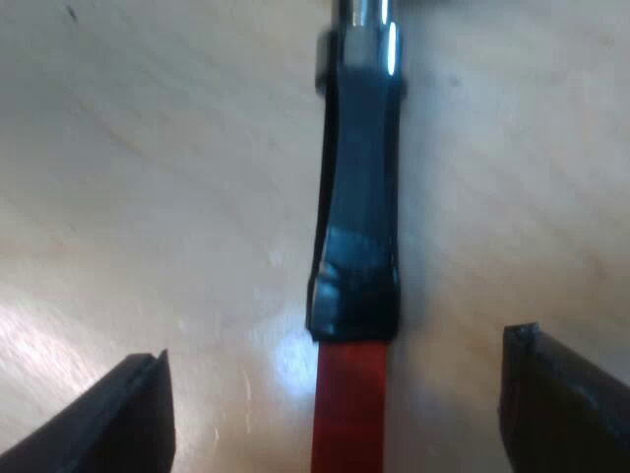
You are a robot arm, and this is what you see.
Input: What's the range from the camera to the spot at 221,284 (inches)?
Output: ~7.2 inches
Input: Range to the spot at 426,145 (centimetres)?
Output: ~18.7 centimetres
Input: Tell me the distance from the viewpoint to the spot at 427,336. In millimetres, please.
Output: ~180 millimetres
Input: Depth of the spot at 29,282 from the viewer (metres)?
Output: ~0.186 metres
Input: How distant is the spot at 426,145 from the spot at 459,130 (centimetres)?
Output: ~1.1 centimetres
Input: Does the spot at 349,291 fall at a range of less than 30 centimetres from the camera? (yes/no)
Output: yes
